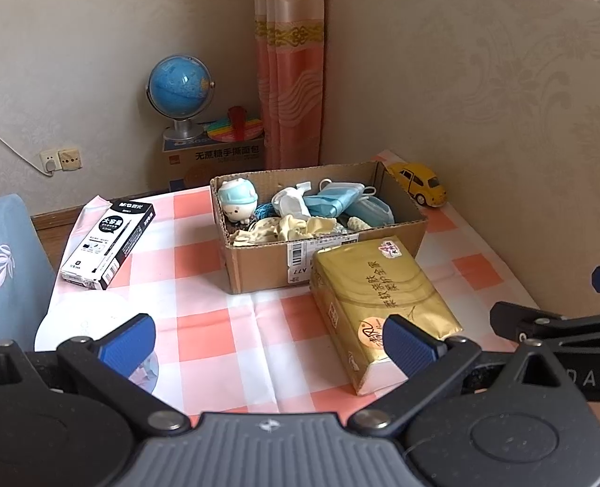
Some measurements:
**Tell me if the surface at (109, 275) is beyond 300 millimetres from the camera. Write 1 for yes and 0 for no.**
1

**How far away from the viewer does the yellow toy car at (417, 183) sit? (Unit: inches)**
Looks like 20.2 inches.

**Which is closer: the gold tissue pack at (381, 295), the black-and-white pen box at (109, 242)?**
The gold tissue pack is nearer the lens.

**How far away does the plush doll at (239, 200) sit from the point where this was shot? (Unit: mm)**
Looks like 393 millimetres.

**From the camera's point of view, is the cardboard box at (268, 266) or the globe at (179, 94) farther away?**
It would be the globe.

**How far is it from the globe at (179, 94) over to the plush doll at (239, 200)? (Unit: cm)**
Looks like 75.4 centimetres.

